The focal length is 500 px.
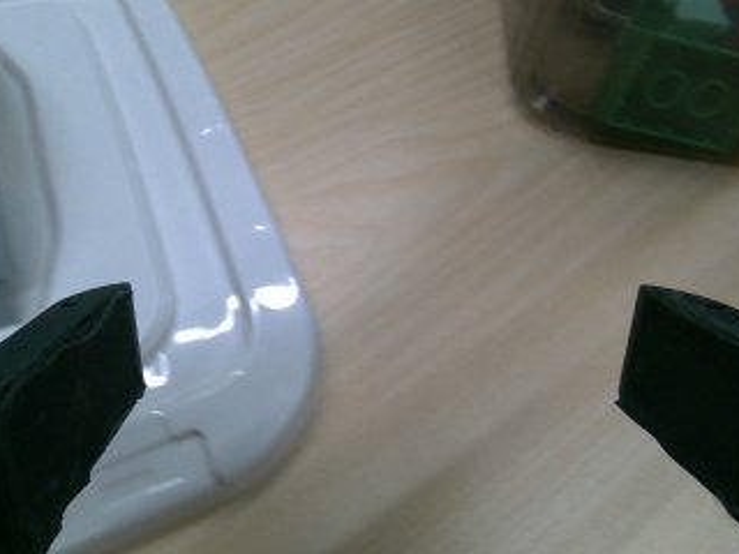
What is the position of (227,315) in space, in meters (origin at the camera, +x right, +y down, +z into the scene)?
(-0.042, 0.011, 0.146)

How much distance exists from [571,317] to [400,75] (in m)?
0.123

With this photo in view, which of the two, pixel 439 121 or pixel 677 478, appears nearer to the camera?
pixel 677 478

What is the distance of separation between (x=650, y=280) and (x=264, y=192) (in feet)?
0.450

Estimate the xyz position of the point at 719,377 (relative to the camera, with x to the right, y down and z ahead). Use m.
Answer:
(0.048, 0.014, 0.072)

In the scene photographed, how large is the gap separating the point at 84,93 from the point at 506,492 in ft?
0.650

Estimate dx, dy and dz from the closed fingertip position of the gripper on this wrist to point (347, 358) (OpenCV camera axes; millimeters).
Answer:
(-8, 17, 37)

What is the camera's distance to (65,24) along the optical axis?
199mm

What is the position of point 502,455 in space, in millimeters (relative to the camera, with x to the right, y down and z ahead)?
(37, 50, 142)

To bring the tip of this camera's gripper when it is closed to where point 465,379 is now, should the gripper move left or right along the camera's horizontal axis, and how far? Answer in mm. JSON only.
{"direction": "right", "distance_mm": 27}

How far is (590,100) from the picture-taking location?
202 millimetres

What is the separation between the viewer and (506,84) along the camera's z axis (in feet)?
0.719

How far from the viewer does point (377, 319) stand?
15.8 centimetres

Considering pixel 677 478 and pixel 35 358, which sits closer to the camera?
pixel 35 358

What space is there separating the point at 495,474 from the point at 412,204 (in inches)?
3.66

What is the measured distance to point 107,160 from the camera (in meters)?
0.169

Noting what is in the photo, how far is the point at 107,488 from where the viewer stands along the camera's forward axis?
115mm

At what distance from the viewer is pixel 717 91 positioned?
0.190 meters

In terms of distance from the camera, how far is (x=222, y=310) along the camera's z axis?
146mm

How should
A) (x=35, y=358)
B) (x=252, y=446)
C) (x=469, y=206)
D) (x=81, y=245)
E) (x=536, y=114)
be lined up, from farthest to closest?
(x=536, y=114) → (x=469, y=206) → (x=81, y=245) → (x=252, y=446) → (x=35, y=358)

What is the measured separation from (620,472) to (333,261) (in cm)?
10.4

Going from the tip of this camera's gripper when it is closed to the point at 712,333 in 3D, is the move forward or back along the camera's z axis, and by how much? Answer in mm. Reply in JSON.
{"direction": "back", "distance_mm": 42}

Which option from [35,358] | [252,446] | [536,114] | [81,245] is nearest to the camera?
[35,358]

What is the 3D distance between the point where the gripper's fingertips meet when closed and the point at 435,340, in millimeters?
49

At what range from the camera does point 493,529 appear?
0.435 feet

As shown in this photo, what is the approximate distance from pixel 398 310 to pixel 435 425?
37 mm

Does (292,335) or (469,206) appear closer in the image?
(292,335)
